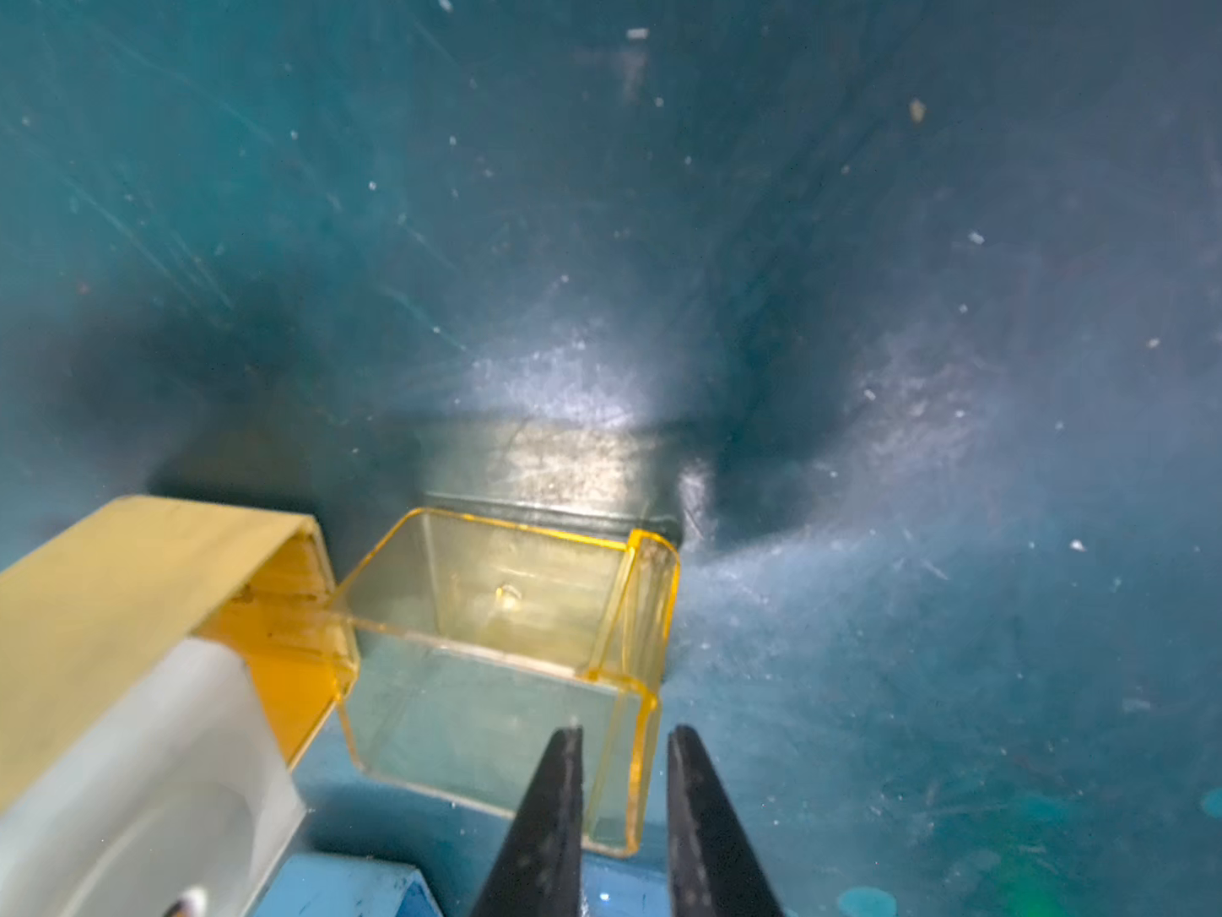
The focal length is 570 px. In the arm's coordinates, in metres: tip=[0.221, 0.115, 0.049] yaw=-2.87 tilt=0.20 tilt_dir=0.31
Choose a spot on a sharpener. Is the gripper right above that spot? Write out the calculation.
Sharpener: at (4, 691)
Spot straight below the gripper: (642, 591)
Offset right in the picture: about -0.101 m
Offset up in the picture: about 0.010 m, ignoring height (the point only appears below the landing spot because of the viewpoint)
Picture right, in the arm's axes = (cos(yaw), sin(yaw)) = (cos(-2.87), sin(-2.87)) = (-0.963, -0.268)
Picture up, in the arm's axes = (-sin(yaw), cos(yaw)) = (0.268, -0.963)
Move = offset right * picture right + offset up * picture up = -0.101 * (-0.963, -0.268) + 0.010 * (0.268, -0.963) = (0.100, 0.017) m
Target = tip + move = (0.221, 0.115) + (0.100, 0.017) = (0.321, 0.132) m
Distance to move = sqrt(0.100^2 + 0.017^2) = 0.101 m
Lined up (within 0.02 m)? 0.101 >= 0.02, so no
